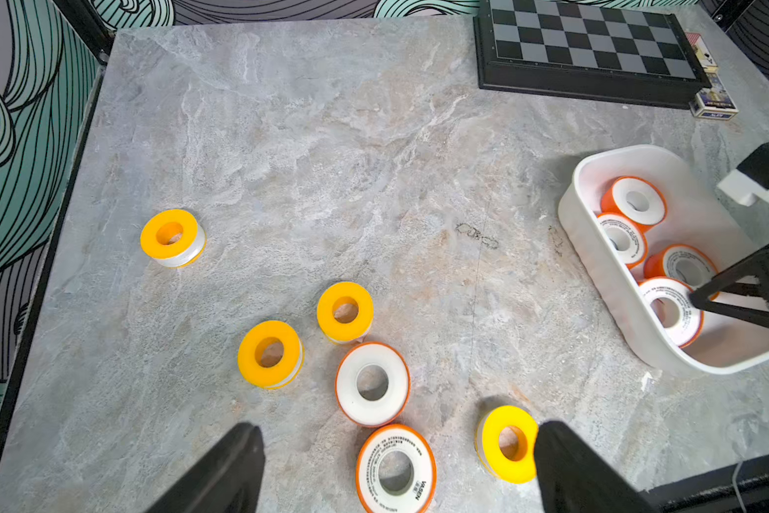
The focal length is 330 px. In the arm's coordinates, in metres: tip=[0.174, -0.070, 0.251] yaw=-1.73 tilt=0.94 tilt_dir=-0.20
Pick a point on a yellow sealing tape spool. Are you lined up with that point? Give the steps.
Yellow sealing tape spool: at (272, 331)
Going straight down, the gripper lands at: (383, 427)
Error right in the image ≈ -0.114 m
Error up in the image ≈ 0.082 m
Image right, in the arm's axes = (cos(yaw), sin(yaw)) = (cos(-1.73), sin(-1.73)) = (-0.159, -0.987)
Image up, in the arm's axes = (-sin(yaw), cos(yaw)) = (0.987, -0.159)
Move = error right × image right + error up × image up = -0.114 × (-0.159, -0.987) + 0.082 × (0.987, -0.159) = (0.099, 0.099) m
Target = tip + move = (0.174, -0.070) + (0.099, 0.099) = (0.273, 0.029) m
Distance to move = √(0.099² + 0.099²) = 0.140 m
Lined up (within 0.02 m)? 0.140 ≥ 0.02, so no
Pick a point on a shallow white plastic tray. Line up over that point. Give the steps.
Shallow white plastic tray: at (732, 345)
Going straight down, the gripper lands at: (383, 427)
Error right in the image ≈ 0.369 m
Error up in the image ≈ 0.072 m
Image right, in the arm's axes = (cos(yaw), sin(yaw)) = (cos(-1.73), sin(-1.73)) = (-0.159, -0.987)
Image up, in the arm's axes = (-sin(yaw), cos(yaw)) = (0.987, -0.159)
Move = error right × image right + error up × image up = 0.369 × (-0.159, -0.987) + 0.072 × (0.987, -0.159) = (0.012, -0.376) m
Target = tip + move = (0.174, -0.070) + (0.012, -0.376) = (0.186, -0.446) m
Distance to move = √(0.012² + (-0.376)²) = 0.376 m
Lined up before moving (within 0.02 m)? 0.376 ≥ 0.02, so no
